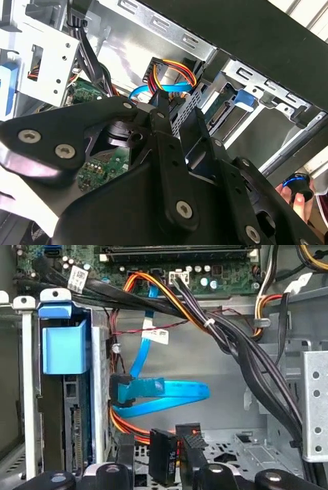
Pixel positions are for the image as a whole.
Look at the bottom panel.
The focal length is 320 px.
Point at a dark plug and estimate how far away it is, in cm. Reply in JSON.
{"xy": [122, 389], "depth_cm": 24.9}
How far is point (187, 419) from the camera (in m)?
0.34
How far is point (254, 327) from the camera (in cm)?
32.3
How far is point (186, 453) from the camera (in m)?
0.14
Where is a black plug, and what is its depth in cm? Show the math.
Position in the image: (163, 455)
Edge pixels: (160, 483), (163, 430)
Size in pixels = √((163 - 160)² + (483 - 430)²) = 53 px
Actual size ≈ 2.5 cm
Depth = focal length · actual size / size in pixels = 320 · 2.5 / 53 = 15.1 cm
